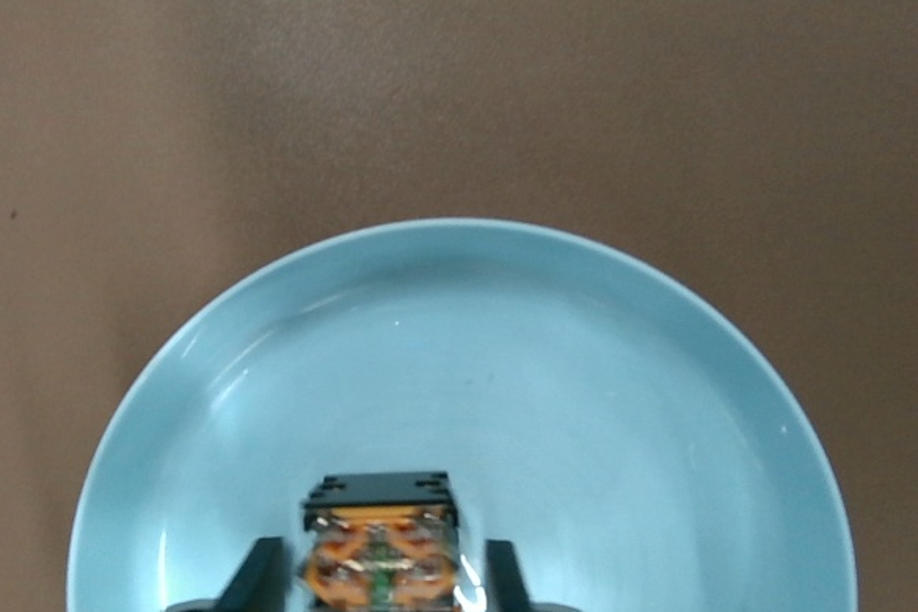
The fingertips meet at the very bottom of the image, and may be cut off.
### On the wrist camera, does the arm need to shift up or down to be pointed dead at the light blue plate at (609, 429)?
Options: up | down
up

### In this picture, how far from the camera is the light blue plate?
Options: 6.0 in | 3.2 in
6.0 in

### Where does the light blue plate sit, left or right, with respect to the gripper?
Options: right | left
right

